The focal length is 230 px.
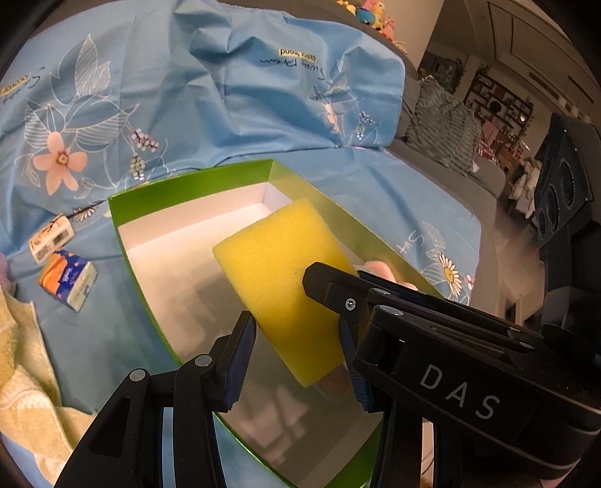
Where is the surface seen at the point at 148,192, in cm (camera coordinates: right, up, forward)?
(-14.0, 6.1, 17.9)

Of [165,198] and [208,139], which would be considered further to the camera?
[208,139]

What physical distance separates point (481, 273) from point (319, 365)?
16.83 inches

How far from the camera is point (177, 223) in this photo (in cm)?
23.2

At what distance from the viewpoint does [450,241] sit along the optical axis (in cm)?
36.9

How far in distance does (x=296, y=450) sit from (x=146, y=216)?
0.810 ft

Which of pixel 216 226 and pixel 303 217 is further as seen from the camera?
pixel 216 226

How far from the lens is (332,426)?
14.6 centimetres

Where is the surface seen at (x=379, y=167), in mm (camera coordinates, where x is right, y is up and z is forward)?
(199, 218, 509)

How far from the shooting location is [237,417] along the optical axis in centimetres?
13.6

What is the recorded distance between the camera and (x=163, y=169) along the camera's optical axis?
317 mm

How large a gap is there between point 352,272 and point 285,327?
49 mm

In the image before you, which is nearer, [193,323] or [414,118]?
[193,323]

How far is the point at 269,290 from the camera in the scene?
111mm

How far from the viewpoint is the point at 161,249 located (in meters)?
0.216

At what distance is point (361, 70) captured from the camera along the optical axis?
412 millimetres

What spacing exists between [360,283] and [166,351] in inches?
6.41

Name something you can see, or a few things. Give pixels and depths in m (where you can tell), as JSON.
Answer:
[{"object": "yellow towel", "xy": [22, 360]}, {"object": "yellow sponge", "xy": [278, 277], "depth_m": 0.113}, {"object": "blue flowered sheet", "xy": [225, 94], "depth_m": 0.326}, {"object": "open green box", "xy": [150, 191], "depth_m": 0.180}]
